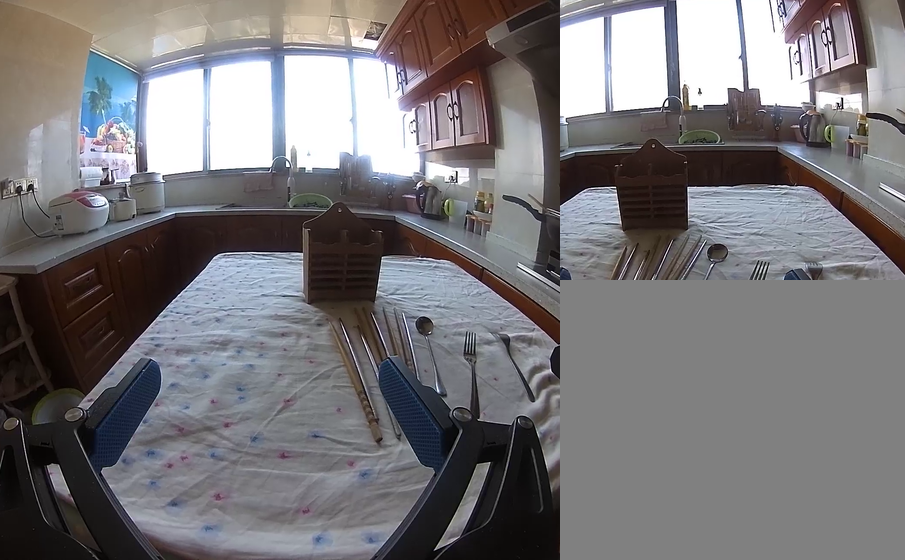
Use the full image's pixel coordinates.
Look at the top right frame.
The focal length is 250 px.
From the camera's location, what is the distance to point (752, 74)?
2351 millimetres

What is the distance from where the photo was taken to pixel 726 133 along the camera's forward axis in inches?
83.85

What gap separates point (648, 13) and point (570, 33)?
891 millimetres

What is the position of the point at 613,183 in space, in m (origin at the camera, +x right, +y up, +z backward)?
(-0.821, -0.285, -1.604)

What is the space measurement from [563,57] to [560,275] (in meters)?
2.915

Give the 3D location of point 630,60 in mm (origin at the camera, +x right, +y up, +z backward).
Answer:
(-945, 826, -2299)

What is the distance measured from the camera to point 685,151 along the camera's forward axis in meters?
1.621

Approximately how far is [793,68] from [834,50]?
801 millimetres

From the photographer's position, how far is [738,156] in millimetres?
1636

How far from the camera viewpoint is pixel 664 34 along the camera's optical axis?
2.295 metres

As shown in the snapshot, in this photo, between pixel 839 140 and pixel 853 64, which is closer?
pixel 853 64

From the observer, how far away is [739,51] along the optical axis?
2.334 m

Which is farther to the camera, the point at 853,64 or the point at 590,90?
the point at 590,90

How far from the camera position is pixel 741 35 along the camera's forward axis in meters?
2.313

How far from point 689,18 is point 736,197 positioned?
2.138 m

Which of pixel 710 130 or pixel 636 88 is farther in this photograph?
pixel 636 88

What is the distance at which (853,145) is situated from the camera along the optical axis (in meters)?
1.280
